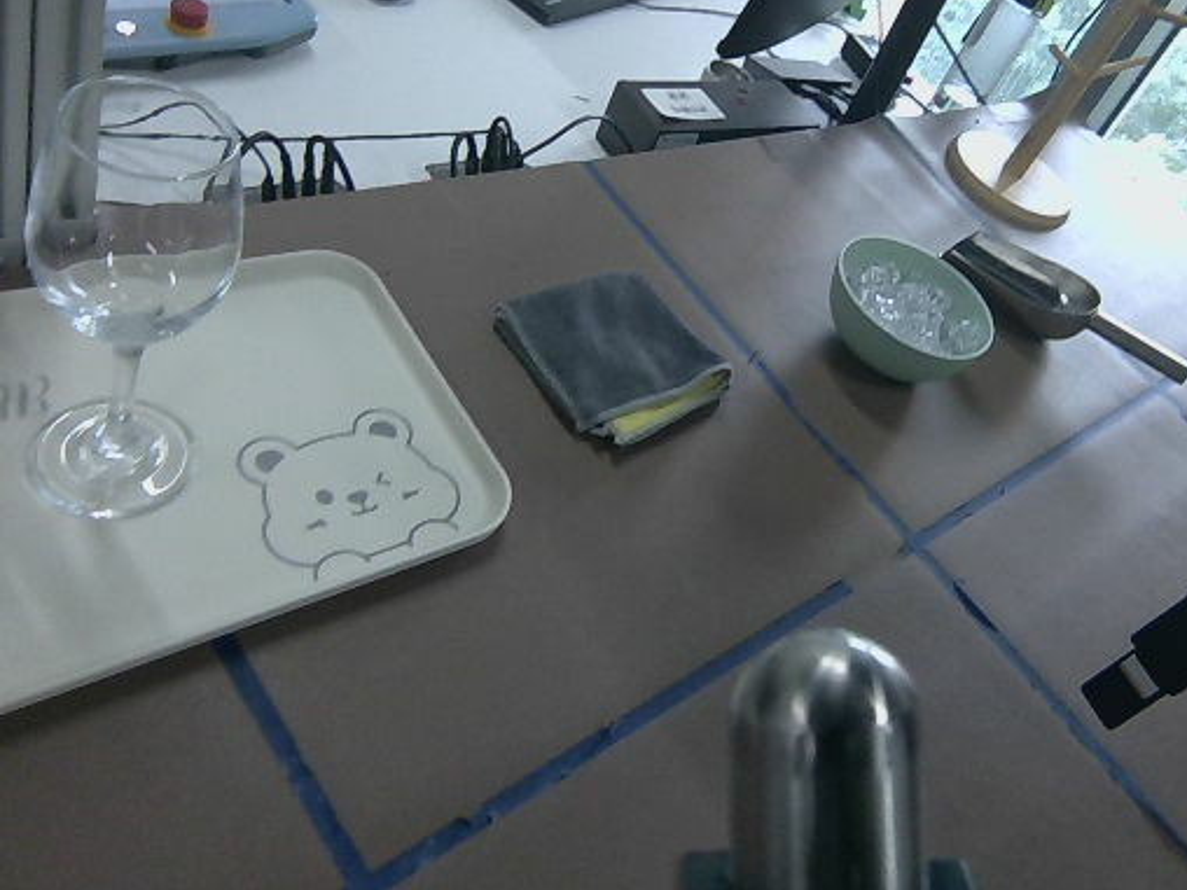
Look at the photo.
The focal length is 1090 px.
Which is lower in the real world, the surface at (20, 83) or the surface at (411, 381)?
The surface at (411, 381).
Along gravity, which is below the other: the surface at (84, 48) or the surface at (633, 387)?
The surface at (633, 387).
